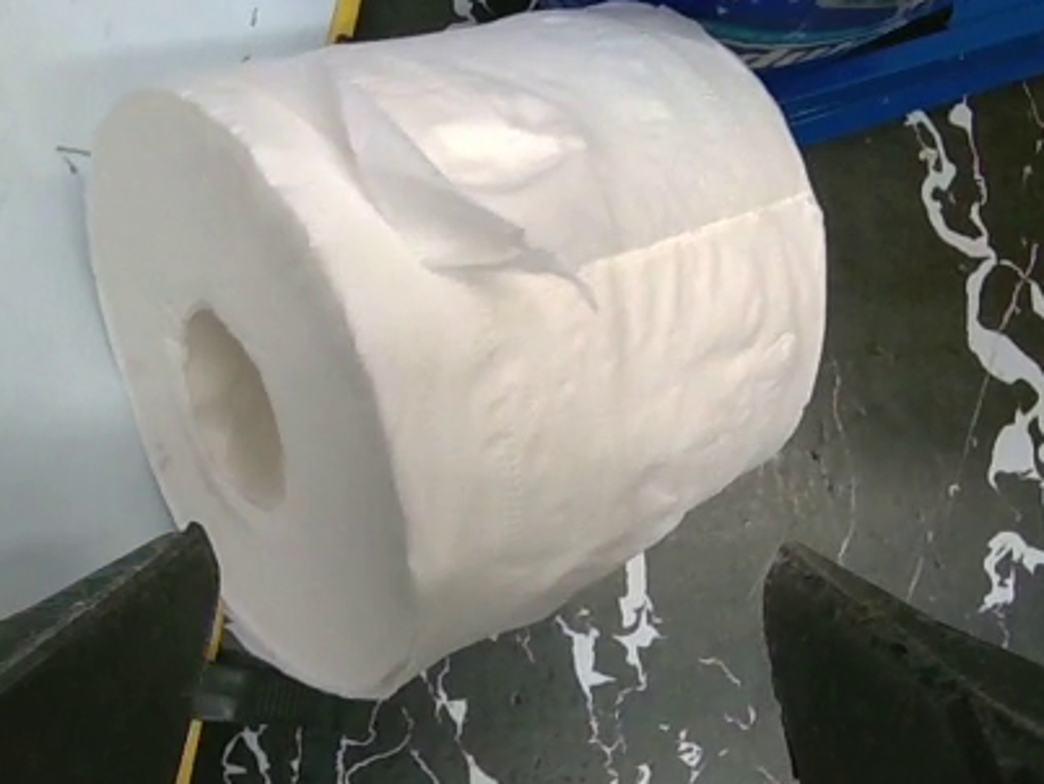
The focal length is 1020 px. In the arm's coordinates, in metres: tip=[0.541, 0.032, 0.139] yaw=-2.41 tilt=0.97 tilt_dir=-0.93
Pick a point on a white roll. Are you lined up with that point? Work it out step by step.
White roll: pixel (466, 302)
Spot straight below the gripper: (481, 569)
Gap right in the image ≈ -0.003 m
Gap up in the image ≈ 0.038 m
Image right, in the arm's axes = (cos(yaw), sin(yaw)) = (cos(-2.41), sin(-2.41)) = (-0.744, -0.668)
Image up, in the arm's axes = (-sin(yaw), cos(yaw)) = (0.668, -0.744)
Move = gap right × image right + gap up × image up = -0.003 × (-0.744, -0.668) + 0.038 × (0.668, -0.744) = (0.028, -0.026) m
Goal = tip + move = (0.541, 0.032) + (0.028, -0.026) = (0.569, 0.006) m
Length of the move = √(0.028² + (-0.026)²) = 0.038 m
Lined up (within 0.02 m)? 0.038 ≥ 0.02, so no
